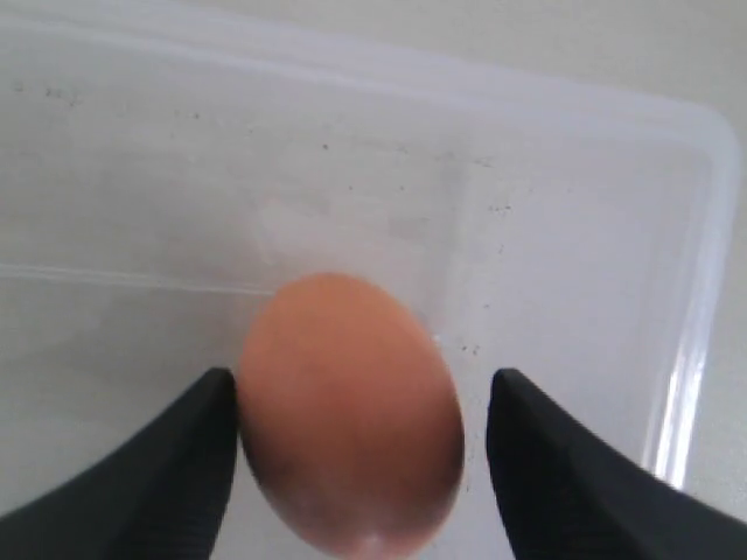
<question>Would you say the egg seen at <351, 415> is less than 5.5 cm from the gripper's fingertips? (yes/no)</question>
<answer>yes</answer>
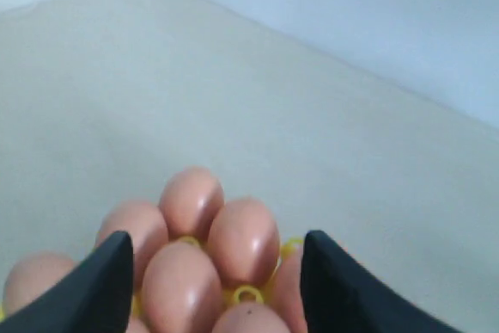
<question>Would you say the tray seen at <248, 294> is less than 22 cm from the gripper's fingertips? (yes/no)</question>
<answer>yes</answer>
